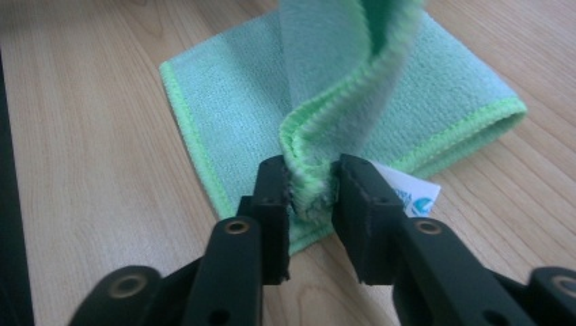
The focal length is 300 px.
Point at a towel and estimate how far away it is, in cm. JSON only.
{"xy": [341, 76], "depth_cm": 12.6}
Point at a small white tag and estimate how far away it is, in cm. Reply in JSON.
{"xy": [416, 192], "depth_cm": 8.8}
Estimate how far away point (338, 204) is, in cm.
9.3
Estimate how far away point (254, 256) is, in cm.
6.0
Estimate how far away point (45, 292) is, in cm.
12.1
